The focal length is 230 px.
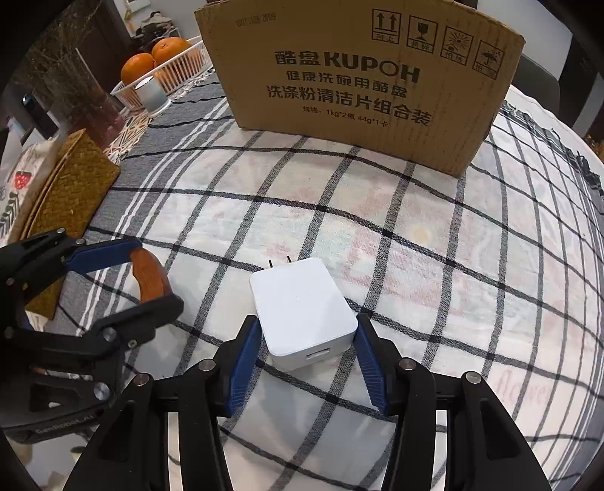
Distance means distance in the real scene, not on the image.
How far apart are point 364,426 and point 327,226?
14.0 centimetres

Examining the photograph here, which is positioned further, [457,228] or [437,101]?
[457,228]

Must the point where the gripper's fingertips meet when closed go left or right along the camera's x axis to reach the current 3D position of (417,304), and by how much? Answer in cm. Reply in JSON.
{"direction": "right", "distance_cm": 7.3}

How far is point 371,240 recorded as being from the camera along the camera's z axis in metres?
0.16

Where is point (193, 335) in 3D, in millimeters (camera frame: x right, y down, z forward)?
(-82, 55, 149)

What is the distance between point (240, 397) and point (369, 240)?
12.8cm

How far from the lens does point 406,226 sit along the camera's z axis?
0.16 m

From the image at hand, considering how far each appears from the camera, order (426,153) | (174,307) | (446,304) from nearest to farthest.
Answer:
(174,307) < (446,304) < (426,153)

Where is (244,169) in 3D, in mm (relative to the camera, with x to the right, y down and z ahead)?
(-57, -84, 199)

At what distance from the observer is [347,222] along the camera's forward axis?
0.17 meters

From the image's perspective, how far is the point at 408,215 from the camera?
0.536ft

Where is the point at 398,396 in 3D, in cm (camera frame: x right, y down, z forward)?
(3.0, 4.5, 6.2)

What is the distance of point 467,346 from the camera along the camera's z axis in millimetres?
124

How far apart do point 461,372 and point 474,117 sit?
176 mm

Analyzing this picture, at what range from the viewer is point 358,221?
166 millimetres

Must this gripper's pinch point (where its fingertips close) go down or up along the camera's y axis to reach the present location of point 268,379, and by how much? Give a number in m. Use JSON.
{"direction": "down", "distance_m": 0.040}

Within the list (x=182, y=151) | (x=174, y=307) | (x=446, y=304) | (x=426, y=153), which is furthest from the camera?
(x=182, y=151)

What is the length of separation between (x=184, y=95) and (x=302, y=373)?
0.44 m

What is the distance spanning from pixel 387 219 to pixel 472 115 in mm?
106

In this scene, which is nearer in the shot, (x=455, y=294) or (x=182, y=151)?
(x=455, y=294)

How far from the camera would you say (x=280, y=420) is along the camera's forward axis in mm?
123

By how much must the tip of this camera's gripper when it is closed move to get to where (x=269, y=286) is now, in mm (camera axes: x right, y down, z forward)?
(-20, -23, -7)

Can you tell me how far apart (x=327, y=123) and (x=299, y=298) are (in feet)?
0.51

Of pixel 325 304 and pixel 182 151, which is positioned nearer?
pixel 325 304

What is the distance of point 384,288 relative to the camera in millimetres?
147

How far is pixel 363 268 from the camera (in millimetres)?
153

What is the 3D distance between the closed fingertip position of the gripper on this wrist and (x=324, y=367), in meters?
0.03
